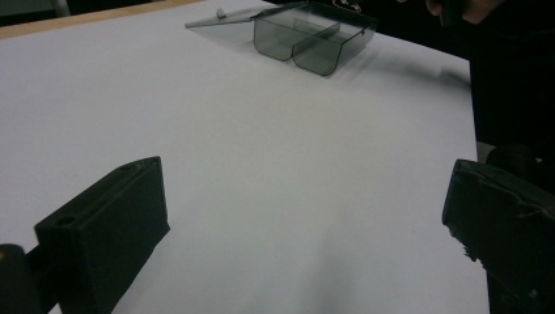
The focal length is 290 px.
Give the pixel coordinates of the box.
<314, 39>

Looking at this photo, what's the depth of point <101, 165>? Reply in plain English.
Estimated at 197 millimetres.

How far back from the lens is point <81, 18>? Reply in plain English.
400 millimetres or so.

